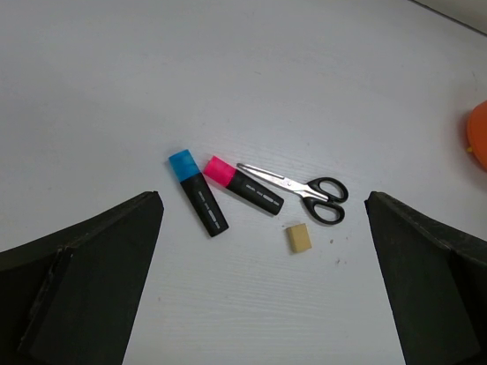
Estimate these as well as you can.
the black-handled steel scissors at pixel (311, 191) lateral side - right
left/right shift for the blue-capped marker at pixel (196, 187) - 86mm to the left
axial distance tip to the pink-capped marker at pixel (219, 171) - 164mm
